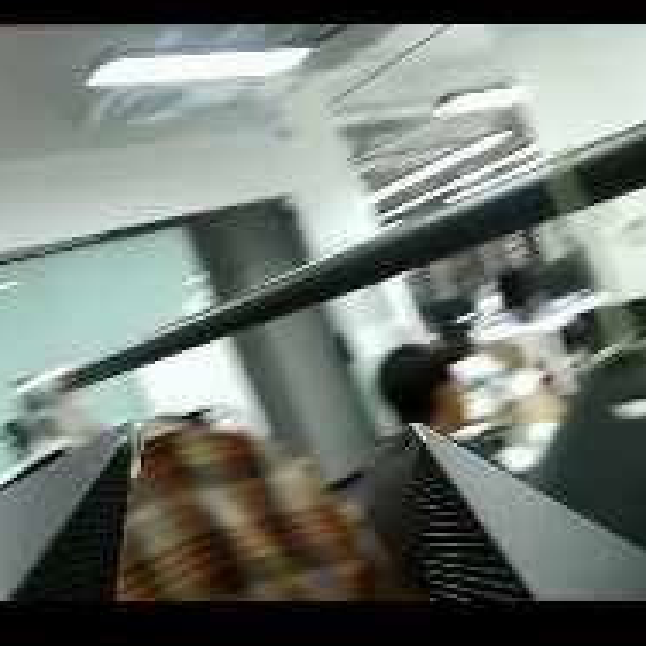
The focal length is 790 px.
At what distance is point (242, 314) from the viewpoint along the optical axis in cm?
49.8

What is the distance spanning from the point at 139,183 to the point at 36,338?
0.799 meters

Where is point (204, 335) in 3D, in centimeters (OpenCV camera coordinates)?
(-8.3, 0.8, 54.8)

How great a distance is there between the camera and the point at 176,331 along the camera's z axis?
581mm

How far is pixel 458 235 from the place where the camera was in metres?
0.388

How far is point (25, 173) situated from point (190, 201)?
0.706 meters

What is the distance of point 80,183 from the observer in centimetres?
319.4

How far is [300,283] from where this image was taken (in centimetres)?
45.8

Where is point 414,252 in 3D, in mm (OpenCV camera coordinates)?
(46, -36, 406)

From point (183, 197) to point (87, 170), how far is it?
0.430 meters

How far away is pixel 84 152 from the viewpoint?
10.571 ft

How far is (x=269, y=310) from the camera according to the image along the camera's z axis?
0.483 m

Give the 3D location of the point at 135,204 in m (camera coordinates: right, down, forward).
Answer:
(-0.792, -0.502, 3.310)

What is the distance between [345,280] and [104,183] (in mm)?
3011

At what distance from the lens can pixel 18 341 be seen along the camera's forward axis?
2991mm

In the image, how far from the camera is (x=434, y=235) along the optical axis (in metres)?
0.396

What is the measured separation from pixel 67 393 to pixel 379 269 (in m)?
0.491
